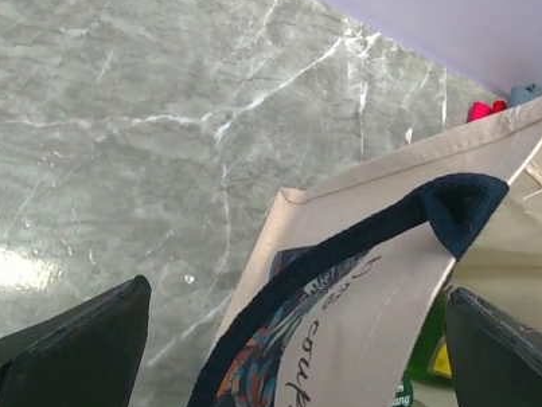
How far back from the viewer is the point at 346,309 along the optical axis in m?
0.206

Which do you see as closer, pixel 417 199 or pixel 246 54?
pixel 417 199

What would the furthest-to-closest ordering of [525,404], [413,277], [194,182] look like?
[194,182] → [413,277] → [525,404]

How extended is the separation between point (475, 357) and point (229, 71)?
0.360 m

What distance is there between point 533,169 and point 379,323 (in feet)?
0.366

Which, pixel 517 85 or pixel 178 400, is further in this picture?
pixel 517 85

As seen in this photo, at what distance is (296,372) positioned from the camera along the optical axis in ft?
0.726

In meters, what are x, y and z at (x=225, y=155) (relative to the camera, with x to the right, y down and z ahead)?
(-0.035, -0.038, 0.424)

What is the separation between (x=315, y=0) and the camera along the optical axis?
48.3cm

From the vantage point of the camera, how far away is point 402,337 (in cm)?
16.4

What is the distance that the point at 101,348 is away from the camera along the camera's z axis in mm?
120

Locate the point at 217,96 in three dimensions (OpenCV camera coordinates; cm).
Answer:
(-4.2, -8.5, 42.9)

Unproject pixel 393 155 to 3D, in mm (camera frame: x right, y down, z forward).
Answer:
(71, -28, 304)

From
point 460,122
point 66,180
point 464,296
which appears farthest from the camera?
point 460,122

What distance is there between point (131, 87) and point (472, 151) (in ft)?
0.855

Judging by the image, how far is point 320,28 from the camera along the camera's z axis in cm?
48.1

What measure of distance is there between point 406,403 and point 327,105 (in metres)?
0.286

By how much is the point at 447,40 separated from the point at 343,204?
264mm

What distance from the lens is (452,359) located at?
135 mm

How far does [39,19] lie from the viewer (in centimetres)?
38.3

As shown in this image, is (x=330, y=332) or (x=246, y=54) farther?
(x=246, y=54)

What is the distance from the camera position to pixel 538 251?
0.963ft

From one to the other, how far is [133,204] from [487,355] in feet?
1.042
